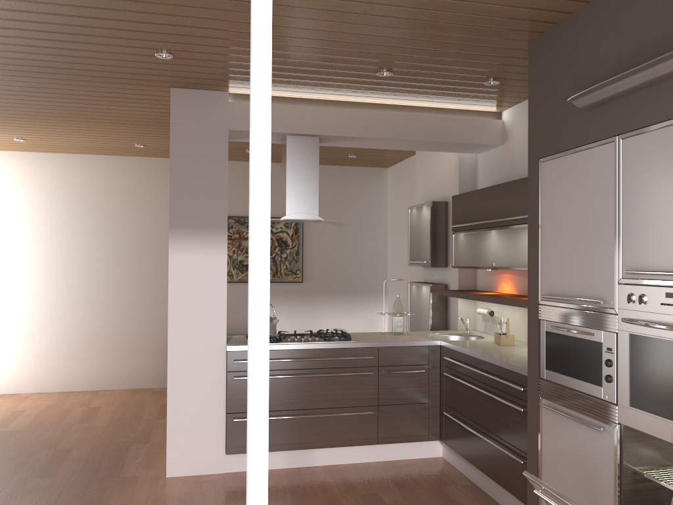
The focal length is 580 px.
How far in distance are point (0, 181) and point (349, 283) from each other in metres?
4.17

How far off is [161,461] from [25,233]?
140 inches

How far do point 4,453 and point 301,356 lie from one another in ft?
8.11

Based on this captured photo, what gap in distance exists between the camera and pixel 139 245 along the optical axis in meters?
6.80

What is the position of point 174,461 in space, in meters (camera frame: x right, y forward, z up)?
(-1.12, 4.04, -1.45)

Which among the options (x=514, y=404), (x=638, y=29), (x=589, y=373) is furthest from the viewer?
(x=514, y=404)

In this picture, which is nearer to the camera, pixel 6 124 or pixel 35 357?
pixel 6 124

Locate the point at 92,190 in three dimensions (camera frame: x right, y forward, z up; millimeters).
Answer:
(-2796, 6693, 713)

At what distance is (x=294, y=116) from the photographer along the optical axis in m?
4.25

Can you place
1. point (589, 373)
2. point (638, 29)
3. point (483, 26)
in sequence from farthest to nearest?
point (483, 26)
point (589, 373)
point (638, 29)

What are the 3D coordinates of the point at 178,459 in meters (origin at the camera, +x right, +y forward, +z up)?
(-1.10, 4.04, -1.43)

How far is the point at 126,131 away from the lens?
215 inches

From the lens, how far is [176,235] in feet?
13.3

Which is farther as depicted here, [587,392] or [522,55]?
[522,55]

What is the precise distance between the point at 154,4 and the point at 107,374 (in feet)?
16.6

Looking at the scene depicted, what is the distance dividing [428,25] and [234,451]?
3001 millimetres

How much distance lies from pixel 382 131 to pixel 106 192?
12.5 ft

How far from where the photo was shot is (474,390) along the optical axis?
12.6 ft

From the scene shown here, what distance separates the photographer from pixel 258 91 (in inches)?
30.8

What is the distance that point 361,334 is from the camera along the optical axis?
15.6ft

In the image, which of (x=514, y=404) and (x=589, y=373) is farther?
(x=514, y=404)

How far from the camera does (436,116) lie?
4507 mm

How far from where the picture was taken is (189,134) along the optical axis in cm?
408
